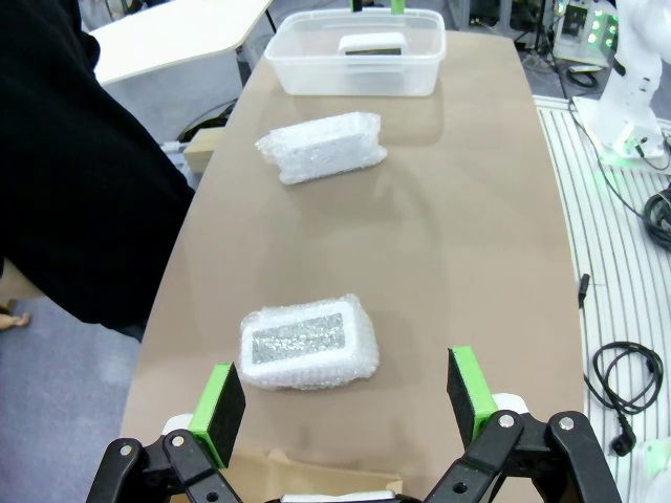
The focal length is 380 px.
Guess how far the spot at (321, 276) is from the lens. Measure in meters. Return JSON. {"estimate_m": 0.509}
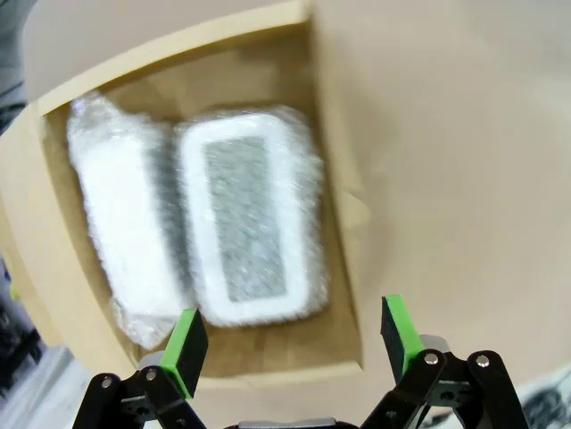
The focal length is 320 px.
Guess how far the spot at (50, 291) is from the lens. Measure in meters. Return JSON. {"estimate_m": 0.237}
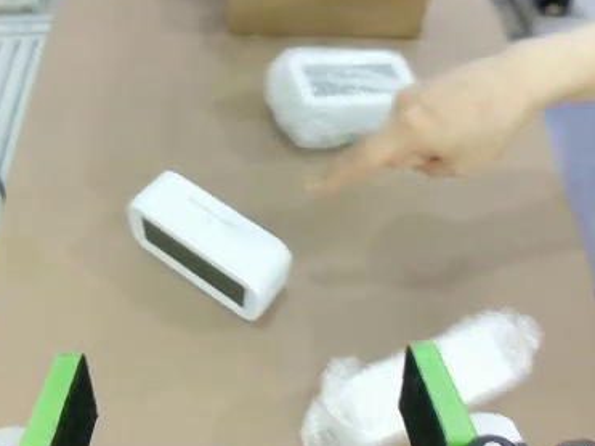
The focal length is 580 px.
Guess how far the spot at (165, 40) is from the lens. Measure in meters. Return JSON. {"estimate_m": 0.661}
